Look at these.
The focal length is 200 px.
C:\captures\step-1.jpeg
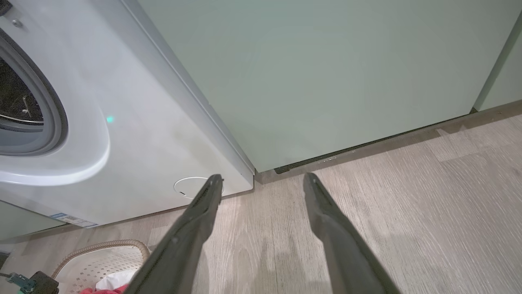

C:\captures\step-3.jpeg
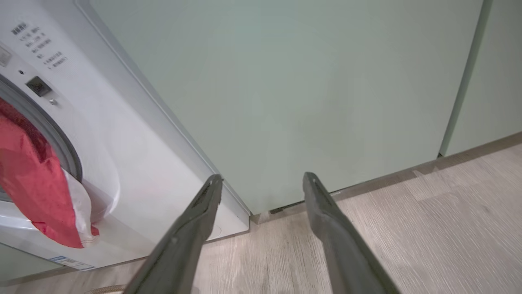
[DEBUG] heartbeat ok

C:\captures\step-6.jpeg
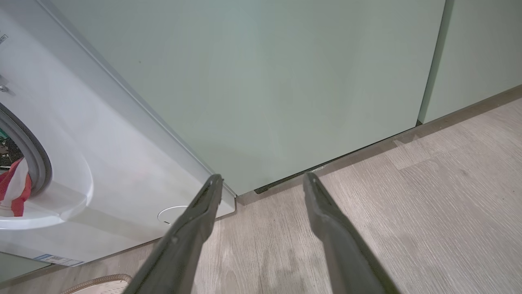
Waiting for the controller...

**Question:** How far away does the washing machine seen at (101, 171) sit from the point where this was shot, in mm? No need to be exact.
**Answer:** 319

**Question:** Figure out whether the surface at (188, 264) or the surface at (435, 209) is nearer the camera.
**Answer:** surface at (188, 264)

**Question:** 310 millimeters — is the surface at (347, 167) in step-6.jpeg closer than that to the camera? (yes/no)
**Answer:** no

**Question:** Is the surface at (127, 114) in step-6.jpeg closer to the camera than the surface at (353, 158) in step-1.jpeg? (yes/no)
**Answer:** yes

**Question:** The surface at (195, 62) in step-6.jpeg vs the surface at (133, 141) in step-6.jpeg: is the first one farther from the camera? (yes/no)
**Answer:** no

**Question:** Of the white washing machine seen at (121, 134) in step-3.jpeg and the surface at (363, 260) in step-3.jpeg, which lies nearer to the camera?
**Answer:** surface at (363, 260) in step-3.jpeg

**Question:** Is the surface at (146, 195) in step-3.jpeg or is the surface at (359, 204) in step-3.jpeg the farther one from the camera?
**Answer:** surface at (359, 204) in step-3.jpeg

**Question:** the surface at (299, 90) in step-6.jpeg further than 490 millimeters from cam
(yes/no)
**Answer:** no

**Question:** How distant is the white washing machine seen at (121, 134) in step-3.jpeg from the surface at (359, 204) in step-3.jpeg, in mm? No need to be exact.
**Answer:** 503

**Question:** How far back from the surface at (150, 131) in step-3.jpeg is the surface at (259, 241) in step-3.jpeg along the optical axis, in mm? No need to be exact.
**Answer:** 221

